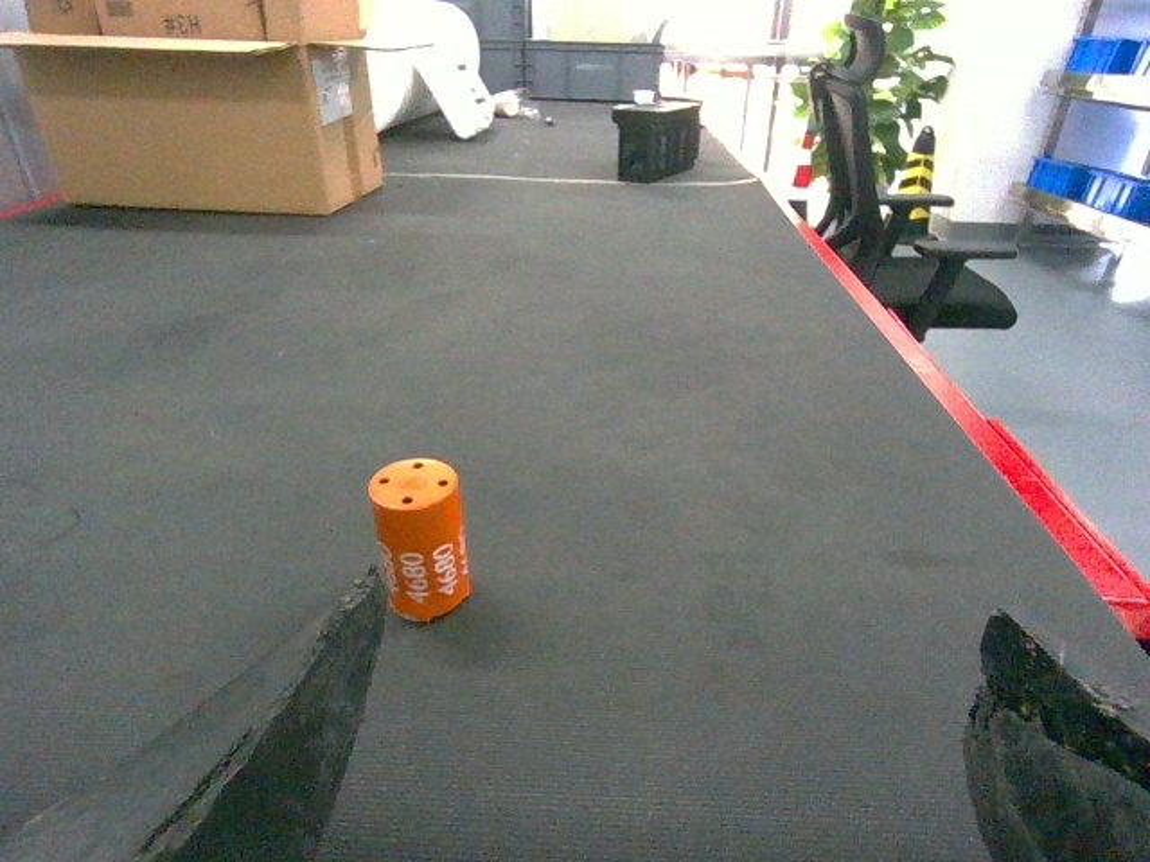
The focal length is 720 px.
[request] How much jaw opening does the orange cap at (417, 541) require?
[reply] 4.2 centimeters
